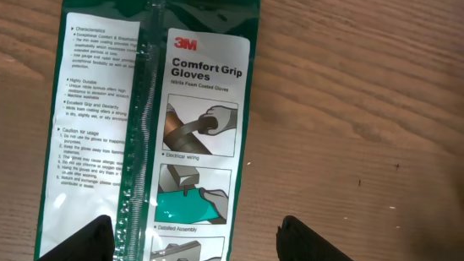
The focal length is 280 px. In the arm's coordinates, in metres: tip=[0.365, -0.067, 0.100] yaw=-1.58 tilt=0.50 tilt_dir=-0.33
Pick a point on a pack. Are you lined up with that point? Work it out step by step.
Pack: pixel (156, 49)
Spot straight below the gripper: (171, 186)
Offset right in the image ~ -0.011 m
Offset up in the image ~ 0.093 m
Image right, in the arm's axes = (cos(yaw), sin(yaw)) = (cos(-1.58), sin(-1.58)) = (-0.009, -1.000)
Image up, in the arm's axes = (-sin(yaw), cos(yaw)) = (1.000, -0.009)
Move = offset right * image right + offset up * image up = -0.011 * (-0.009, -1.000) + 0.093 * (1.000, -0.009) = (0.093, 0.010) m
Goal = tip + move = (0.365, -0.067) + (0.093, 0.010) = (0.458, -0.057) m
Distance to move = sqrt(0.093**2 + 0.010**2) = 0.094 m
Lined up (within 0.02 m)? 0.094 >= 0.02, so no
